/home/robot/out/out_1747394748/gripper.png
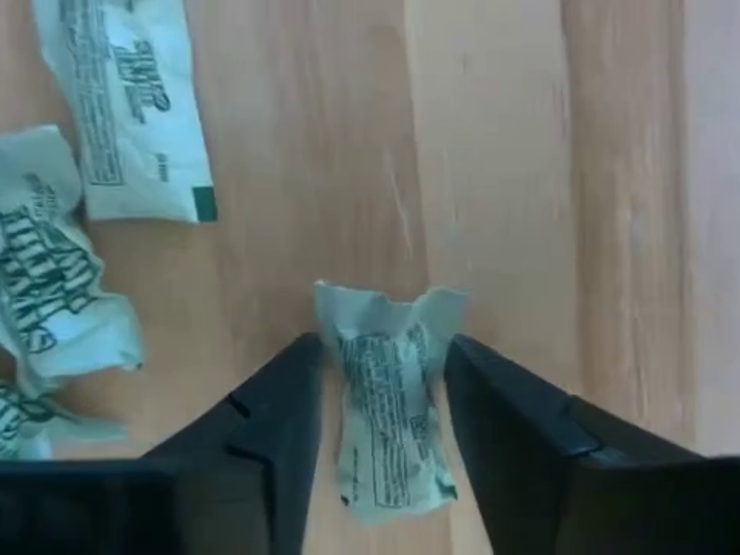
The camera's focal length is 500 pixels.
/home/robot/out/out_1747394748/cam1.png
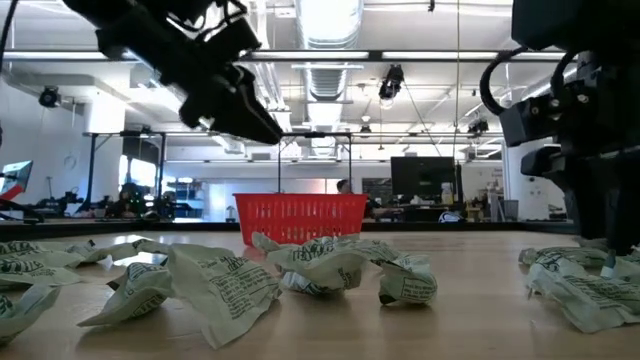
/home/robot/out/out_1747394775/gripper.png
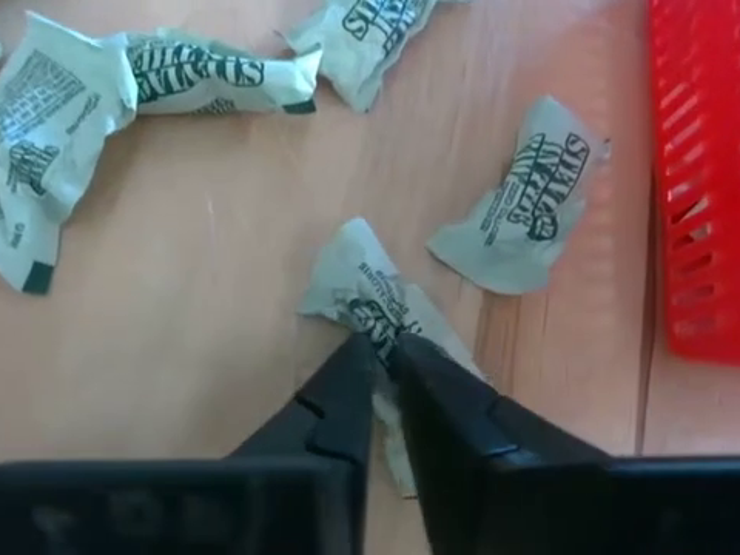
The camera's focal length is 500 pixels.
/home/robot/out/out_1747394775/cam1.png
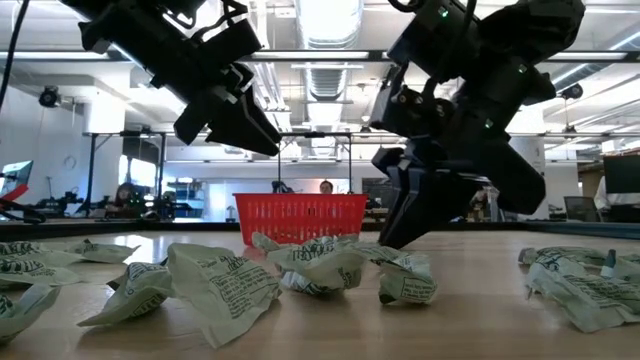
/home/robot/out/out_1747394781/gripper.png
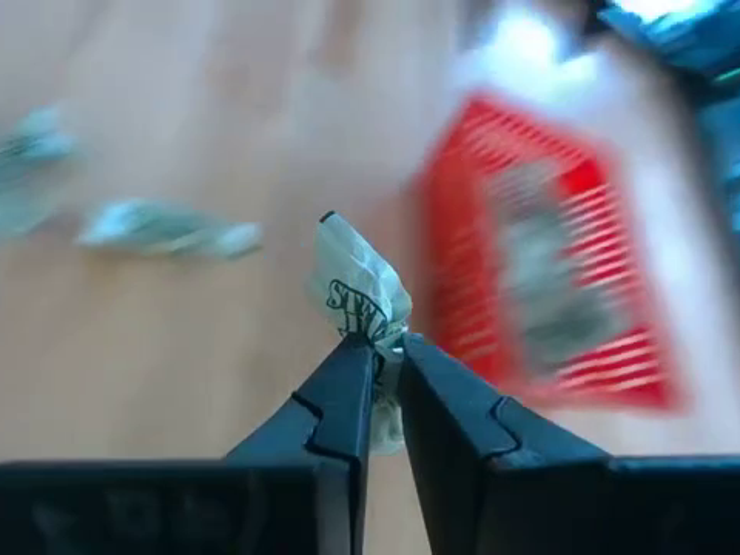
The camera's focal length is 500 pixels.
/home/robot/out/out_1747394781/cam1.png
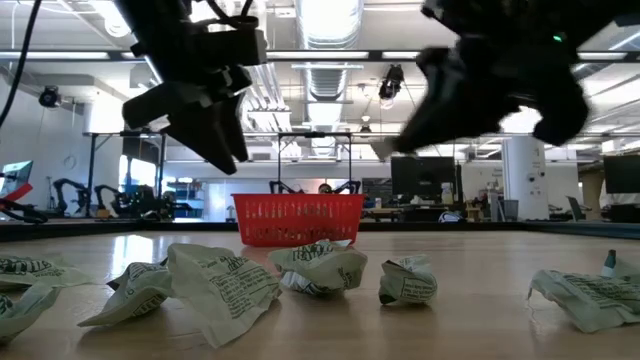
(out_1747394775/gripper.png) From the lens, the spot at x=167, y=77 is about 0.106 metres away.
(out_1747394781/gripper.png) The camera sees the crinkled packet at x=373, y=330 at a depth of 0.109 metres.
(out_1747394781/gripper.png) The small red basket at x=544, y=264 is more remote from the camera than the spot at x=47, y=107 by 0.058 metres.
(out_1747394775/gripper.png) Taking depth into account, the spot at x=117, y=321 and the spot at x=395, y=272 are 0.059 metres apart.
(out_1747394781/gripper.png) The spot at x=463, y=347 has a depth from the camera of 0.214 metres.
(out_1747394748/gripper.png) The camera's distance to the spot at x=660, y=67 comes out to 0.098 metres.
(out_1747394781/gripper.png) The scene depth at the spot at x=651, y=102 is 0.505 metres.
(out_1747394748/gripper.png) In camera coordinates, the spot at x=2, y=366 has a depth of 0.102 metres.
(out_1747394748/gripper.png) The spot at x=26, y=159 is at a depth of 0.091 metres.
